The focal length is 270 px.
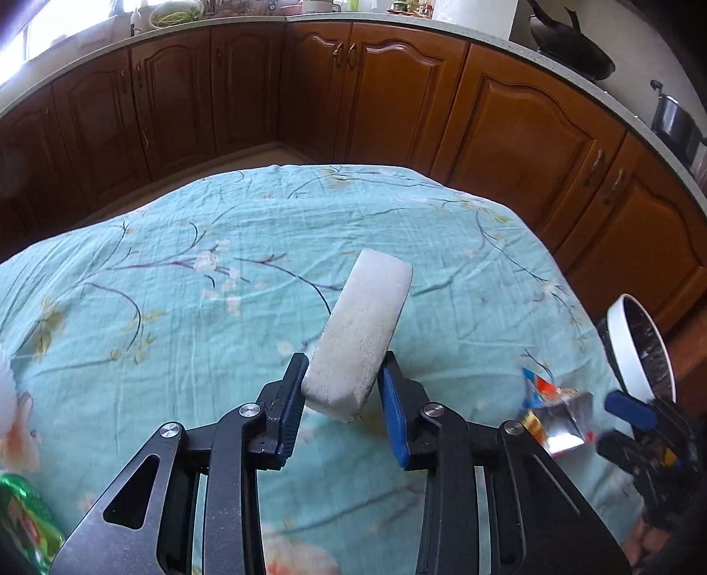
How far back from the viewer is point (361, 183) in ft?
1.324

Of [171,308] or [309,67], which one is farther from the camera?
[309,67]

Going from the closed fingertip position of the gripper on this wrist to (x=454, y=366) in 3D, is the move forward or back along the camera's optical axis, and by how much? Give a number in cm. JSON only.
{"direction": "forward", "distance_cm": 4.6}

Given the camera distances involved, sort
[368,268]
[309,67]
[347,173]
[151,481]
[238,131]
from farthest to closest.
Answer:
[238,131], [309,67], [347,173], [368,268], [151,481]

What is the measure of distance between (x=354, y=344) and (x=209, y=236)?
18.3 cm

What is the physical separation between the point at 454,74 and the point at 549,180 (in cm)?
39.0

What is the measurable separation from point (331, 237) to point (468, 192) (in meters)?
0.676

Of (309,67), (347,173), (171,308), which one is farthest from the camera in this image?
(309,67)

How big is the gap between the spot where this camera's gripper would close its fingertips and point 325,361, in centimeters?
2.8

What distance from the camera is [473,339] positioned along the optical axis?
7.57 inches

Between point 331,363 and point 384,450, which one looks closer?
point 331,363

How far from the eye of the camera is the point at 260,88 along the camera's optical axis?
102.1 centimetres

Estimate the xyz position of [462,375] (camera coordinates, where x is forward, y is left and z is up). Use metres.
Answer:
(0.173, -0.086, -0.060)

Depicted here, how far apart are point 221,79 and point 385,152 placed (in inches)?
32.71

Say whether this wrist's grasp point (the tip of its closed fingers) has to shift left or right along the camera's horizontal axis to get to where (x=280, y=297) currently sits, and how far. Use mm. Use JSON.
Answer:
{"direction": "left", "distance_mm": 43}

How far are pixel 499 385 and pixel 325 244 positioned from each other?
0.602 ft

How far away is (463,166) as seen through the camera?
2.278 ft

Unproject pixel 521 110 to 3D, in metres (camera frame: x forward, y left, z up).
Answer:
(0.461, -0.459, 0.456)

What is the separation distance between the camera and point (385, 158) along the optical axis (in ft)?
2.956

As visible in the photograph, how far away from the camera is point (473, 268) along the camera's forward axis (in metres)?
0.243

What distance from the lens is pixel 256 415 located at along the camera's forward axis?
74mm

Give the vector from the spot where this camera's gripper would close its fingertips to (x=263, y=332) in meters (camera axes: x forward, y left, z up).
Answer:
(0.044, 0.051, 0.007)

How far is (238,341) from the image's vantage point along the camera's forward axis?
0.550 ft

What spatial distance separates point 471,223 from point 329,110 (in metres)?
0.965

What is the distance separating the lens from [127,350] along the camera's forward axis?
146mm

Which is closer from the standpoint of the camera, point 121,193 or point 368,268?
point 368,268

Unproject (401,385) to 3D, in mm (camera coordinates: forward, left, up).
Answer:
(92, -22, -34)
